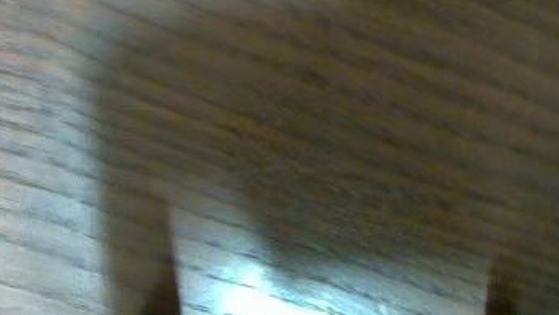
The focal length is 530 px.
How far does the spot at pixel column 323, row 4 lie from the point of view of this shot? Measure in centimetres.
Looks like 8.0 centimetres.
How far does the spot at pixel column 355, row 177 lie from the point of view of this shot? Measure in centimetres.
Looks like 8.8 centimetres.
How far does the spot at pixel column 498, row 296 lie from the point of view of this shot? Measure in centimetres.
Looks like 9.3 centimetres.
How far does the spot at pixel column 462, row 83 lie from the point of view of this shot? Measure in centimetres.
Looks like 8.2 centimetres.
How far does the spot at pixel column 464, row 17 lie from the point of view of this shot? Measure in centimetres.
Looks like 7.9 centimetres.
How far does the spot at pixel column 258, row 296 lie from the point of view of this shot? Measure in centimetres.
Looks like 9.5 centimetres.
